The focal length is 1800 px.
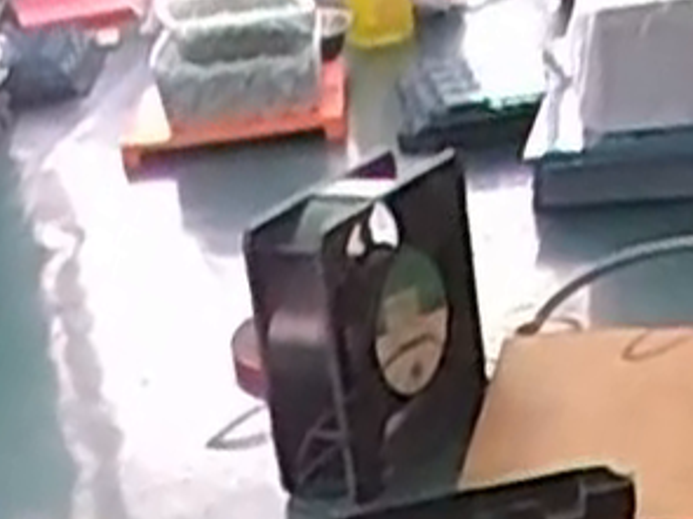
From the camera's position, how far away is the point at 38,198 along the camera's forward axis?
1663mm

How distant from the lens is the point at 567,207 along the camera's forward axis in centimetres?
106.0

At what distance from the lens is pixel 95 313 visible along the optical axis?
1800mm

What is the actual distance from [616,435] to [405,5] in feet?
3.215

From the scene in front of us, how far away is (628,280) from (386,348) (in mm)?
258

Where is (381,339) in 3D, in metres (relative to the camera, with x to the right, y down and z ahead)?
(0.014, 0.033, 0.740)

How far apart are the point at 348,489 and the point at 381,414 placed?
0.036 metres

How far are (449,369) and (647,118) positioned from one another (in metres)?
0.300

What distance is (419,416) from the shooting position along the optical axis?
779 mm

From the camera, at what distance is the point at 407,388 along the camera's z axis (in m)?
0.761

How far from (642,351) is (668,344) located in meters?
0.012

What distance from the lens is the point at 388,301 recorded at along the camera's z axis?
74.4cm

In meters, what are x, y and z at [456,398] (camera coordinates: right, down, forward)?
(0.049, 0.061, 0.794)

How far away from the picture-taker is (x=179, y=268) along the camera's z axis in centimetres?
147.1

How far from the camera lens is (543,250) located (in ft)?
3.498

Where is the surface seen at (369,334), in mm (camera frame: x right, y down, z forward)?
(10, 31, 736)

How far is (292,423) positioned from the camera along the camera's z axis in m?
0.741
